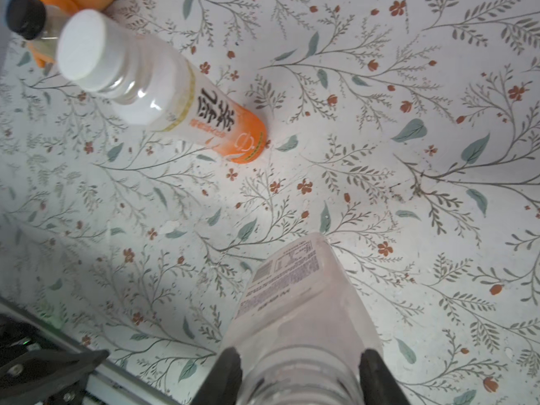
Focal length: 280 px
The orange-labelled bottle at (x=129, y=67) measures 2.1 inches across.
The width of the white cap at (x=93, y=46) is 1.6 inches.
